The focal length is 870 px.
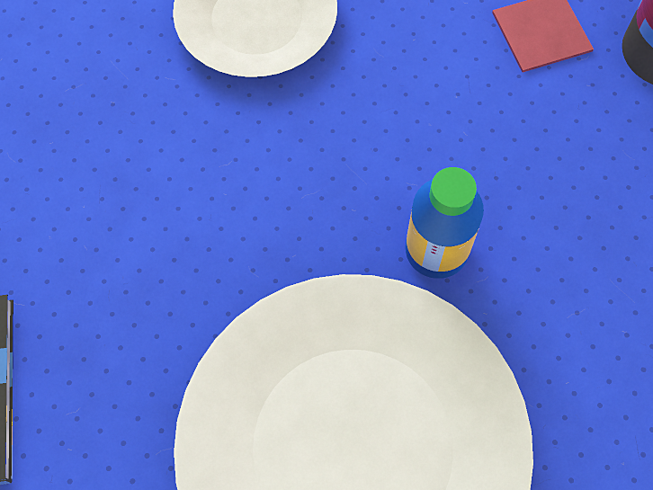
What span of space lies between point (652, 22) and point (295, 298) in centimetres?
35.6

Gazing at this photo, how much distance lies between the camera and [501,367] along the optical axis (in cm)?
61.5

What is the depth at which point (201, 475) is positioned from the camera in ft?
1.949

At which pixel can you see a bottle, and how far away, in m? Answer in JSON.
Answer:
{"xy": [443, 223], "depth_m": 0.588}

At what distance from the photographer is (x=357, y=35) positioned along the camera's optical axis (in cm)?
75.3

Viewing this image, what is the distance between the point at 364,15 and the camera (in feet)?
2.496

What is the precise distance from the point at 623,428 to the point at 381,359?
0.589 feet

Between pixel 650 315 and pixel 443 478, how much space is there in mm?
202

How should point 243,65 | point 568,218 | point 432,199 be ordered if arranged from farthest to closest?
point 243,65 → point 568,218 → point 432,199

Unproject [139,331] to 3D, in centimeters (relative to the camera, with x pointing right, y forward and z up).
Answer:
(-14.0, 65.2, -6.5)

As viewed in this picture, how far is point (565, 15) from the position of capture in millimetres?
754

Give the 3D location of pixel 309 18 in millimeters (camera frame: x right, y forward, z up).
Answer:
(-14, 750, 196)

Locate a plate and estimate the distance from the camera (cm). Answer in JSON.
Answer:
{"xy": [254, 20], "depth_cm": 75.6}

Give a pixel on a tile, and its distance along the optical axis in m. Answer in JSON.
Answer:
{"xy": [542, 31], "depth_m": 0.748}

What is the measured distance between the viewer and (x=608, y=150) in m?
0.706

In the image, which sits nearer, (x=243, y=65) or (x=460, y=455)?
(x=460, y=455)

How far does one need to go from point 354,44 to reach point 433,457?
35.5cm

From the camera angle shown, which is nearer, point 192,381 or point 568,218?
point 192,381

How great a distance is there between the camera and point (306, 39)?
739 mm

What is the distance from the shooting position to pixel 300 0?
76.1 cm
